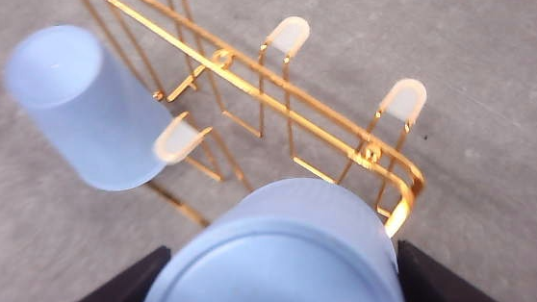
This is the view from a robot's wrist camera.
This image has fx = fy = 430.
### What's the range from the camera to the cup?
Approx. 0.254 metres

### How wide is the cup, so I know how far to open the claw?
Approx. 0.070 metres

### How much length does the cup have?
Approx. 0.123 metres

